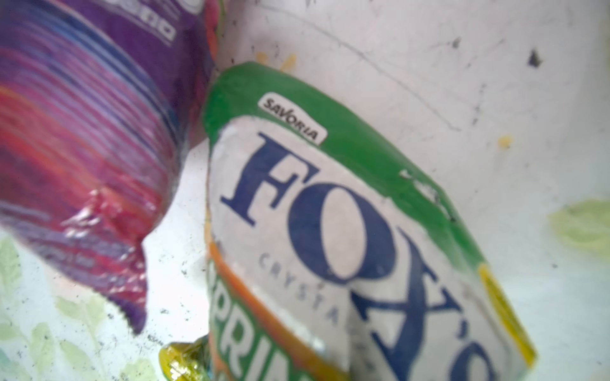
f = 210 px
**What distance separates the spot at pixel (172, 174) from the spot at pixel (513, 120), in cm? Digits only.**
11.9

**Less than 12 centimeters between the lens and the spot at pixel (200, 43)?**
yes

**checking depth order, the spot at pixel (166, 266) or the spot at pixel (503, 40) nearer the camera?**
spot at pixel (503, 40)

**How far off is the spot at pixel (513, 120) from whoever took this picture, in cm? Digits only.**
7.9

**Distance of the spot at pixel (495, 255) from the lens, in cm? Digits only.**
8.9

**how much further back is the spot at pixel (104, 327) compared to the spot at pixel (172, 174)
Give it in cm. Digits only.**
9.7

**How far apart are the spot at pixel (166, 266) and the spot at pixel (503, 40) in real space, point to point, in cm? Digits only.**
18.8

